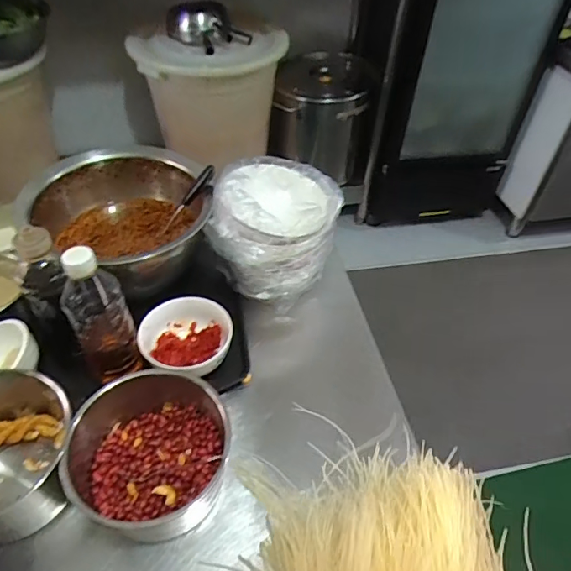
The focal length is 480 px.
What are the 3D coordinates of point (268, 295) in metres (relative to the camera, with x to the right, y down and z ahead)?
(-0.027, 0.017, 0.747)

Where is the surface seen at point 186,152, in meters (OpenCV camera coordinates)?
(-0.378, -0.510, 1.823)

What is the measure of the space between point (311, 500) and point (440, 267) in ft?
5.010

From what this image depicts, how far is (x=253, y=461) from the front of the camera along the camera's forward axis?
598 millimetres

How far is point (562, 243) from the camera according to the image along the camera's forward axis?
1920mm

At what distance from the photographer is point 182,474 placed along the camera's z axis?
21.59 inches

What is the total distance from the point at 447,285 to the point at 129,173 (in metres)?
1.427

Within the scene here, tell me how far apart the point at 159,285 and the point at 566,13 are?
146.7 cm

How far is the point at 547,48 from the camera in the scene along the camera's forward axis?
152.1 cm

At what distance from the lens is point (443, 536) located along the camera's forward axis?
413 millimetres

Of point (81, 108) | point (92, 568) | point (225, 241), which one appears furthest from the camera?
point (81, 108)

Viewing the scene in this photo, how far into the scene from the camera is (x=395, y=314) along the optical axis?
191.7 cm

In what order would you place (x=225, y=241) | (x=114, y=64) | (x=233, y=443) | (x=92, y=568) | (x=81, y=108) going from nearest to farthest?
1. (x=92, y=568)
2. (x=233, y=443)
3. (x=225, y=241)
4. (x=114, y=64)
5. (x=81, y=108)

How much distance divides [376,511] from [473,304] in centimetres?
164.3

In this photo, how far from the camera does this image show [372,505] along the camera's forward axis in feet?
1.481

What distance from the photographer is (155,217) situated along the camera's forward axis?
2.686ft

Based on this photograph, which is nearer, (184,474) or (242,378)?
(184,474)

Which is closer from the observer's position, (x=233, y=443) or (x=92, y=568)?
(x=92, y=568)

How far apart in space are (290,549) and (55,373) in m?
0.401

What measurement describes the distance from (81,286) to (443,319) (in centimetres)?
166.3

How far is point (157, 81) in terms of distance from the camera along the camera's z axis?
5.019 ft

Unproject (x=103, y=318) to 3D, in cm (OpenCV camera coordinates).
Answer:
(-22.4, 4.1, 58.5)

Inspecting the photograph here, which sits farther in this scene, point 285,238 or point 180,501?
point 285,238
